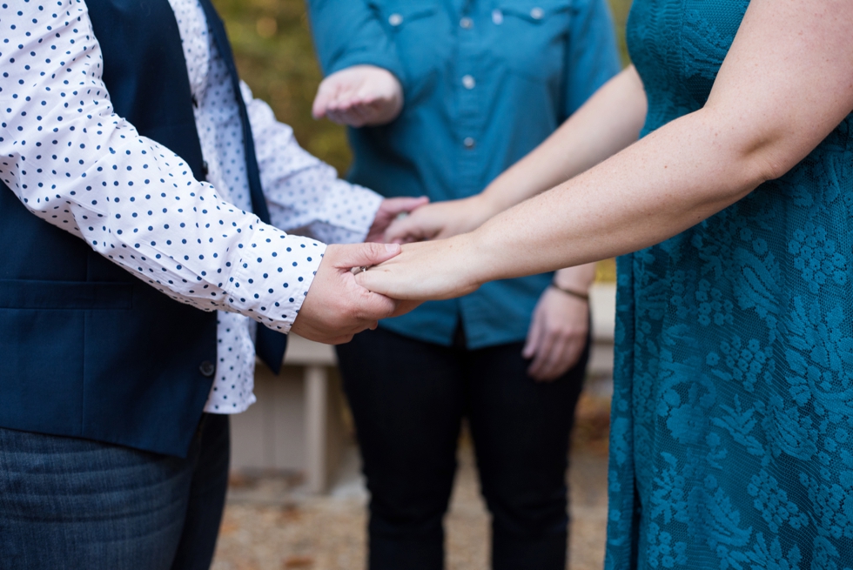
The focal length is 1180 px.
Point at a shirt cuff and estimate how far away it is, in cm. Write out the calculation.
Position in the image: (275, 278)
Endpoints: (249, 316), (303, 238)
Size in the image = √((303 − 249)² + (316 − 238)²) = 95 px
True size ≈ 9.0 cm
Depth = focal length × true size / size in the image = 1180 × 9.0 / 95 = 111.8 cm
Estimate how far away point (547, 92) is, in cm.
152.1
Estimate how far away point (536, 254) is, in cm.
109.4
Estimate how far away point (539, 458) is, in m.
1.570
